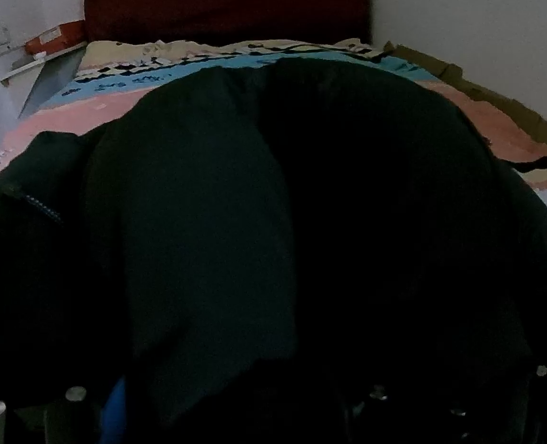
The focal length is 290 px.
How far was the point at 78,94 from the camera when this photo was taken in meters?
0.753

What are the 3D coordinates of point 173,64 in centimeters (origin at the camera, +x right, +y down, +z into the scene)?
(-34.1, -59.4, 92.7)

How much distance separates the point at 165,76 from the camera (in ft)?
2.690

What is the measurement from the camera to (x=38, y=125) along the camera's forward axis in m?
0.524

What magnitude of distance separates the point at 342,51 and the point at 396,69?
276 mm

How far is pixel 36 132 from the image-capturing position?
47.4 centimetres

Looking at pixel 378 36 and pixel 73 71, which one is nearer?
pixel 73 71

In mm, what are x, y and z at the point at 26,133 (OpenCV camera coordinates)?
(-574, -244, 495)

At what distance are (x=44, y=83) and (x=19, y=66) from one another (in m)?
0.164

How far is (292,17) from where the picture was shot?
4.024ft

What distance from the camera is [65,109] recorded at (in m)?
0.616

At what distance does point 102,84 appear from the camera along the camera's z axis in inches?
32.01

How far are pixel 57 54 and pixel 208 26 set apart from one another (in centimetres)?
70.8

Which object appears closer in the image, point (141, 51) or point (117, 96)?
point (117, 96)

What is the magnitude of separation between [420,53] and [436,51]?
107mm

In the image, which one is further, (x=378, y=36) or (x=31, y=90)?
(x=378, y=36)

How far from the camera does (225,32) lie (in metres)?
1.202

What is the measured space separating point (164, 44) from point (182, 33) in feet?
0.405

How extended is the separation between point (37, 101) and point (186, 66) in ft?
2.452

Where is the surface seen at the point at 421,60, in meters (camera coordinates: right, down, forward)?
(0.696, -0.747, 1.068)

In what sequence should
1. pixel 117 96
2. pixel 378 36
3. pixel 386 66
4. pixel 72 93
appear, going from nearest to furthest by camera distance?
1. pixel 117 96
2. pixel 72 93
3. pixel 386 66
4. pixel 378 36

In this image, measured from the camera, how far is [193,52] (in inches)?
41.97

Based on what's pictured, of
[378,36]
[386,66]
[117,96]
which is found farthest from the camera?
[378,36]
